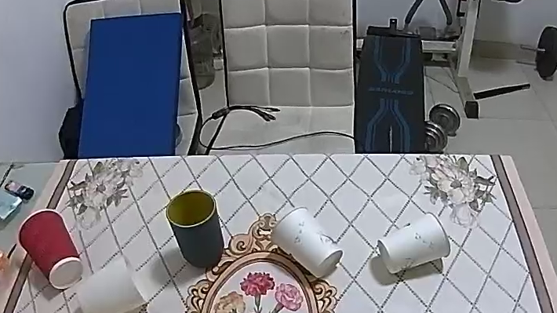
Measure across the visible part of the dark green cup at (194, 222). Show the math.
True span ≈ 11.7 cm
Endpoints: (186, 191), (206, 269)
Span in pixels = √((206 - 186)² + (269 - 191)²) = 81 px
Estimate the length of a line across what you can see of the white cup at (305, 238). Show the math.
True span ≈ 10.0 cm
Endpoints: (281, 219), (337, 263)
Span in pixels = √((337 - 281)² + (263 - 219)²) = 71 px
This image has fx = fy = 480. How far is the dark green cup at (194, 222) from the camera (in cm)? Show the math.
Depth = focal length · true span / span in pixels = 480 · 11.7 / 81 = 69.3 cm
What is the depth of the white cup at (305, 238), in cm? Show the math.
Depth = focal length · true span / span in pixels = 480 · 10.0 / 71 = 67.6 cm
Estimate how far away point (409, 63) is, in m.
2.108
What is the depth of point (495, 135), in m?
2.113
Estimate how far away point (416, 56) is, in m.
2.143
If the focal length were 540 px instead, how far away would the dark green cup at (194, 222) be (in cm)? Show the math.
Depth = focal length · true span / span in pixels = 540 · 11.7 / 81 = 78.0 cm
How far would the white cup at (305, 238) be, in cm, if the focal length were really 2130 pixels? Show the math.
Depth = focal length · true span / span in pixels = 2130 · 10.0 / 71 = 300.0 cm
